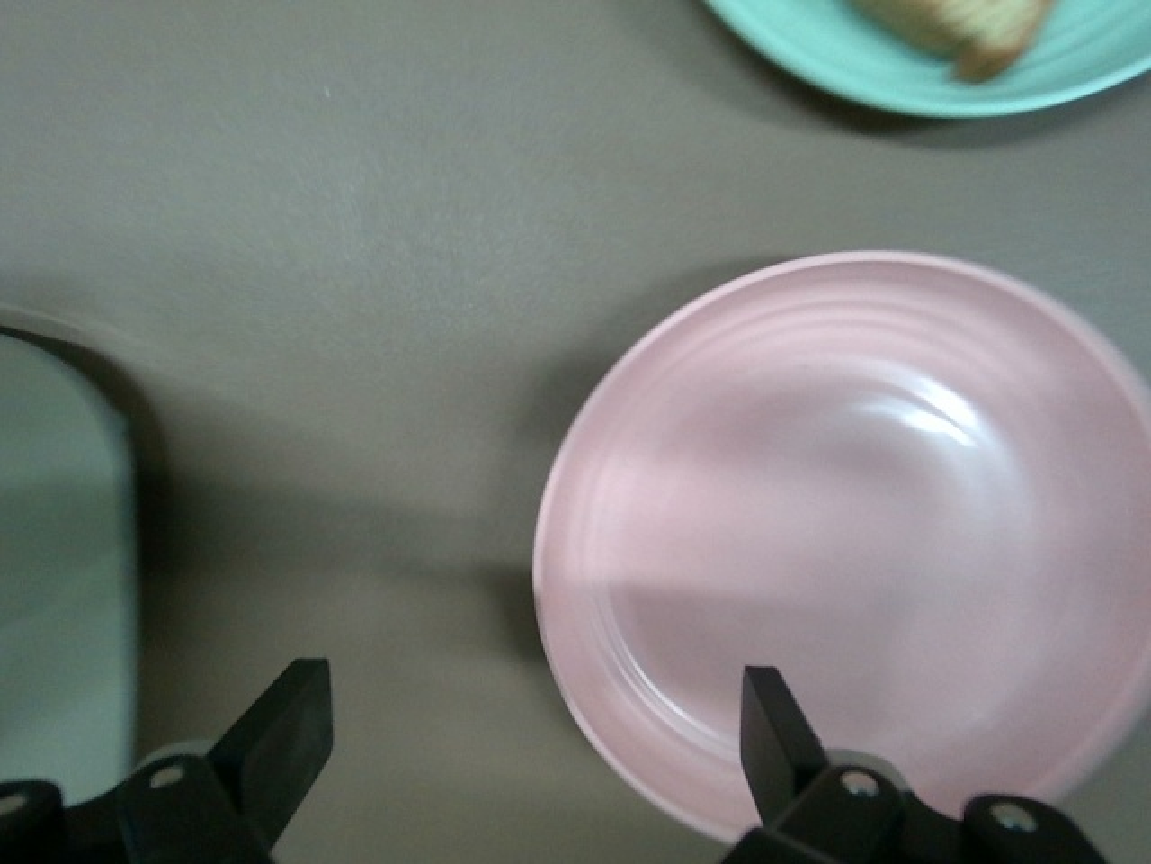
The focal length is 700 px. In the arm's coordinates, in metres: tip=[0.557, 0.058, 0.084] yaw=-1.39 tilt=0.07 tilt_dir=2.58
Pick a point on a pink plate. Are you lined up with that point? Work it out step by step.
Pink plate: pixel (860, 476)
Where the gripper would land: (560, 593)
Error right in the picture ~ 0.103 m
Error up in the picture ~ 0.037 m
Picture right, in the arm's axes = (cos(yaw), sin(yaw)) = (cos(-1.39), sin(-1.39)) = (0.180, -0.984)
Picture up, in the arm's axes = (-sin(yaw), cos(yaw)) = (0.984, 0.180)
Move = error right * picture right + error up * picture up = 0.103 * (0.180, -0.984) + 0.037 * (0.984, 0.180) = (0.055, -0.095) m
Target = tip + move = (0.557, 0.058) + (0.055, -0.095) = (0.612, -0.037) m
Length of the move = sqrt(0.055**2 + (-0.095)**2) = 0.110 m
Lined up (within 0.02 m)? 0.110 >= 0.02, so no
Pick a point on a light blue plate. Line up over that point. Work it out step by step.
Light blue plate: pixel (1092, 45)
Where the gripper would land: (560, 593)
Error right in the picture ~ 0.160 m
Error up in the picture ~ 0.167 m
Picture right, in the arm's axes = (cos(yaw), sin(yaw)) = (cos(-1.39), sin(-1.39)) = (0.180, -0.984)
Picture up, in the arm's axes = (-sin(yaw), cos(yaw)) = (0.984, 0.180)
Move = error right * picture right + error up * picture up = 0.160 * (0.180, -0.984) + 0.167 * (0.984, 0.180) = (0.193, -0.127) m
Target = tip + move = (0.557, 0.058) + (0.193, -0.127) = (0.750, -0.069) m
Length of the move = sqrt(0.193**2 + (-0.127)**2) = 0.231 m
Lined up before the move (within 0.02 m)? 0.231 >= 0.02, so no
